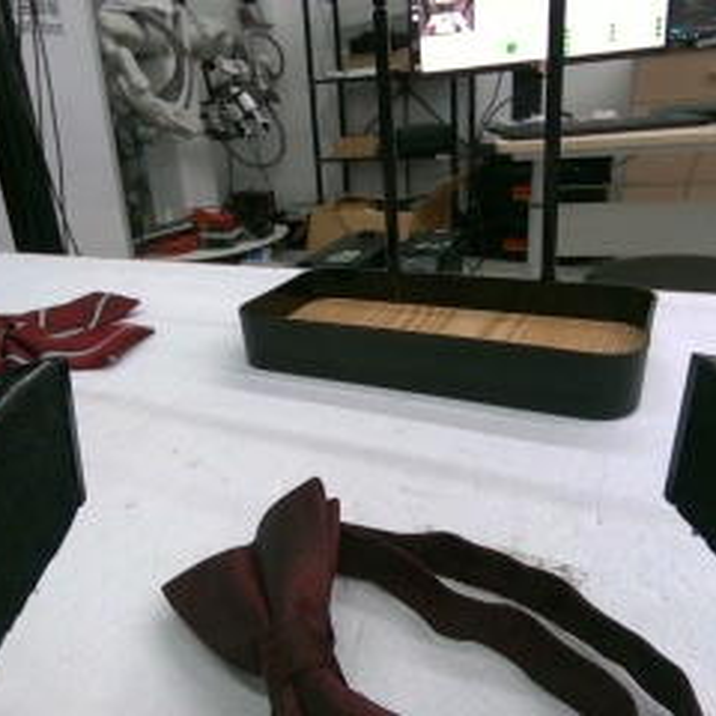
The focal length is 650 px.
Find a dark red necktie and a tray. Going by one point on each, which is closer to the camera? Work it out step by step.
Dark red necktie: at (249, 598), depth ≈ 15.8 cm
Tray: at (422, 350), depth ≈ 29.3 cm
Comparison: 15.8 < 29.3
Closer: dark red necktie
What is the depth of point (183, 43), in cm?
293.4
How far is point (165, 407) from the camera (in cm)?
31.1
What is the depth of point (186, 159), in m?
3.10
